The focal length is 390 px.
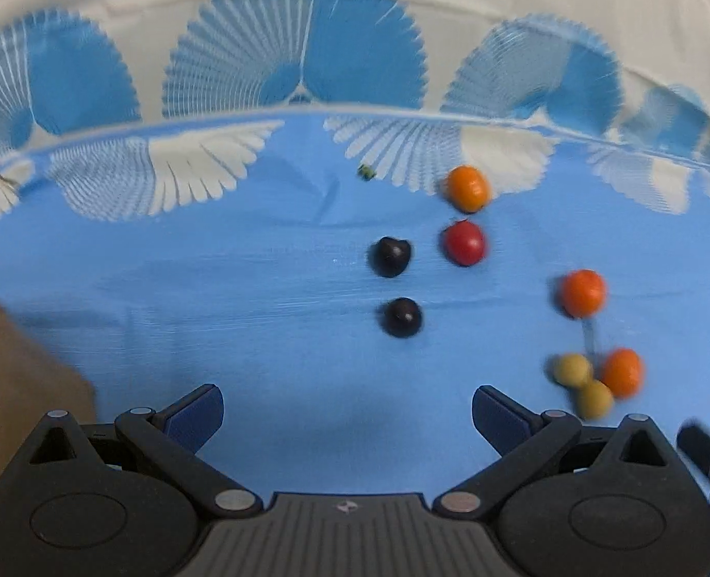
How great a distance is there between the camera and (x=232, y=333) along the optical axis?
0.771 ft

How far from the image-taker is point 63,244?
0.867 feet

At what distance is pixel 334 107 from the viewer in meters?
0.362

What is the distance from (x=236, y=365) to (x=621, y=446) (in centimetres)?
20.6

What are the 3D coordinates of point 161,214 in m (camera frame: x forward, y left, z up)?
(0.283, 0.159, 0.062)

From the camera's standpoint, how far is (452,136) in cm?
36.3

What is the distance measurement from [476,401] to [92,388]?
0.231m

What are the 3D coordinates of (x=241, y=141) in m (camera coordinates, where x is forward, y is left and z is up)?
(0.320, 0.103, 0.135)

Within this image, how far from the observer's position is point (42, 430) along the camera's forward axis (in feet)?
0.223

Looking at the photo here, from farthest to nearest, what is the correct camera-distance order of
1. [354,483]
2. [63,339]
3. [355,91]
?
[355,91] → [63,339] → [354,483]

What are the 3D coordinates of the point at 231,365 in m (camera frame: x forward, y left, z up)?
(0.223, 0.076, -0.047)

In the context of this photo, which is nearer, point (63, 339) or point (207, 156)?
point (63, 339)

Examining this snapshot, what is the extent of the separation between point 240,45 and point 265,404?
31.6 cm

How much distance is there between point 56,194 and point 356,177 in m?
0.304

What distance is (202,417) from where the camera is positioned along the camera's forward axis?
0.373 feet

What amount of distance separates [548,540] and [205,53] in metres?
0.402

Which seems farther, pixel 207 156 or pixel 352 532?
pixel 207 156

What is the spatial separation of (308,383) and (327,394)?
13 mm

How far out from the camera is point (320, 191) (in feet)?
1.000

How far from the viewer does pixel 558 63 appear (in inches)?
13.91

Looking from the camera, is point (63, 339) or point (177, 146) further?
point (177, 146)

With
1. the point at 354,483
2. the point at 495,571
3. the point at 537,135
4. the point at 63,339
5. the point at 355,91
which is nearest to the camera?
the point at 495,571

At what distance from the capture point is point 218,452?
0.635ft
